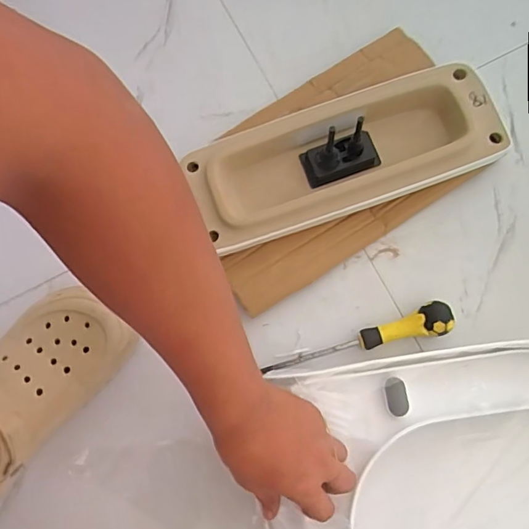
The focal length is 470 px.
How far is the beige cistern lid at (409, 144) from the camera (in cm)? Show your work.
Edge pixels: (198, 206), (495, 105)
True span ≈ 33.6 cm
Span in pixels = √((495 − 198)² + (206 − 105)²) = 314 px
Depth = focal length × true span ÷ span in pixels = 470 × 33.6 ÷ 314 = 50.3 cm
